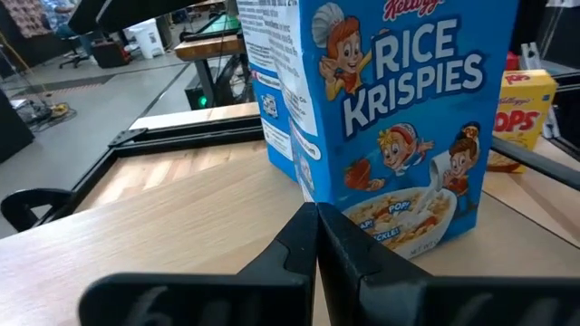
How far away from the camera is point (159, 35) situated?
4944mm

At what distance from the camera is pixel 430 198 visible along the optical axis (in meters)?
0.122

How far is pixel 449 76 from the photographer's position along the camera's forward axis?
3.95 inches

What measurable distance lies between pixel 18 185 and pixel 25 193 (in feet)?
8.508

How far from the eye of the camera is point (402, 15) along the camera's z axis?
8.8cm

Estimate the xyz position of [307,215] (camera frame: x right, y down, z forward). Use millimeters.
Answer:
(5, 16, 92)

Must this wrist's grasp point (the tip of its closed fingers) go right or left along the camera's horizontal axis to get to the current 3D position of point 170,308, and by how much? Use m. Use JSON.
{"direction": "left", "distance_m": 0.025}

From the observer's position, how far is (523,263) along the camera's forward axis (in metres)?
0.128

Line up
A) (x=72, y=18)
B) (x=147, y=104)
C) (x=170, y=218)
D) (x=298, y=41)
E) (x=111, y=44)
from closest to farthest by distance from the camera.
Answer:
(x=298, y=41) → (x=170, y=218) → (x=72, y=18) → (x=147, y=104) → (x=111, y=44)

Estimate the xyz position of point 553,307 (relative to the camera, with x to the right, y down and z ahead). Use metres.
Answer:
(0.033, 0.018, 0.036)

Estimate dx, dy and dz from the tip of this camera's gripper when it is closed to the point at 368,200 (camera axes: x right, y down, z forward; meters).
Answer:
(0.019, -0.005, 0.004)

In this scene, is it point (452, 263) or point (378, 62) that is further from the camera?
point (452, 263)

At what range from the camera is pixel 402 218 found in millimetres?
122

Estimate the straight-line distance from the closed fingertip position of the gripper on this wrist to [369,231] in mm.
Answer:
25

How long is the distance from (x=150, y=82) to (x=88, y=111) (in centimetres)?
92.4

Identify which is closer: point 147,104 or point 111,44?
point 147,104

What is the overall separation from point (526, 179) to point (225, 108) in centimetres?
60.3

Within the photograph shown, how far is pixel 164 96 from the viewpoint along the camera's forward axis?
356.1 cm

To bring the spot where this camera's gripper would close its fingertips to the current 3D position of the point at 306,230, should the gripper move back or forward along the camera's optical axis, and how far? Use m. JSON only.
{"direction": "back", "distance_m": 0.029}

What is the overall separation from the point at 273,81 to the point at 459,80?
0.281ft

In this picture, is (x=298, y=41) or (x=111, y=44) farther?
(x=111, y=44)

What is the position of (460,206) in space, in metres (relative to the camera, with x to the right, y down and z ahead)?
(0.076, 0.018, 0.130)

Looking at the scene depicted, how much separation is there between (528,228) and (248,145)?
0.464 meters

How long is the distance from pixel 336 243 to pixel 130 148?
0.598 metres

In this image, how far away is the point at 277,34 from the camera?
106mm

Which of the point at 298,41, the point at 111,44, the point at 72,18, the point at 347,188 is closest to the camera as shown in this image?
the point at 298,41

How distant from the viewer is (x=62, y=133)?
10.033 ft
